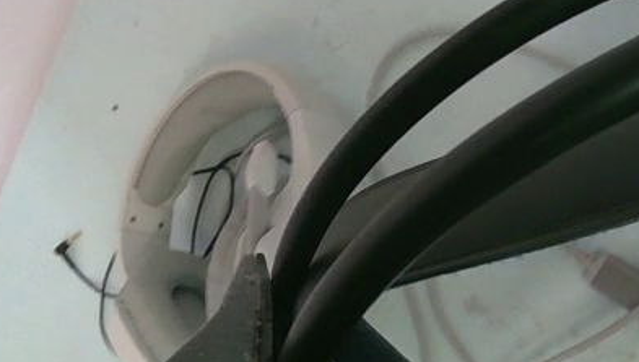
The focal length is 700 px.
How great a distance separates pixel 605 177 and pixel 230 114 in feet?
1.198

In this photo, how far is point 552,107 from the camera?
0.083 metres

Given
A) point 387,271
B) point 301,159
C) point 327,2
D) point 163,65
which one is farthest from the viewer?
point 163,65

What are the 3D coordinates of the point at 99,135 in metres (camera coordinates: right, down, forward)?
(-0.179, -0.037, 0.567)

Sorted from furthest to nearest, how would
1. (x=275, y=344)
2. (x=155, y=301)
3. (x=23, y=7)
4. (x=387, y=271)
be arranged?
(x=23, y=7)
(x=155, y=301)
(x=275, y=344)
(x=387, y=271)

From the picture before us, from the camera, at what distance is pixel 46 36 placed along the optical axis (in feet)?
1.990

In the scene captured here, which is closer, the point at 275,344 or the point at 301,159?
the point at 275,344

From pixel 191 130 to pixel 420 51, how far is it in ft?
0.522

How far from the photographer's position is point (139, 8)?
0.545 m

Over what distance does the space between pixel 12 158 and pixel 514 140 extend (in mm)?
643

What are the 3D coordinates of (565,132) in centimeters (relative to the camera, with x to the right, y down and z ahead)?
(2.9, -0.6, 8.2)

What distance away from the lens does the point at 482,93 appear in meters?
0.372

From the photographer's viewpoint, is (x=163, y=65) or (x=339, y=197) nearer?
(x=339, y=197)

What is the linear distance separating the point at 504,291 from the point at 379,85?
13.7cm

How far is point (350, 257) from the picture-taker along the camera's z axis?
3.61 inches

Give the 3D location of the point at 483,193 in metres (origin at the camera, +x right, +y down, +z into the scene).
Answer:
(0.020, 0.002, 0.086)

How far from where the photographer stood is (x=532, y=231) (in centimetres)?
9.8

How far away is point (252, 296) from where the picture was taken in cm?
11.7

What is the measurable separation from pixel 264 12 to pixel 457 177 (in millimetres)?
401

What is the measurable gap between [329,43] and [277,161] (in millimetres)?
108

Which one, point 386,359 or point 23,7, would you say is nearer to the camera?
point 386,359

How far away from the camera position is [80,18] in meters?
0.592

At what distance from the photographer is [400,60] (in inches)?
15.87
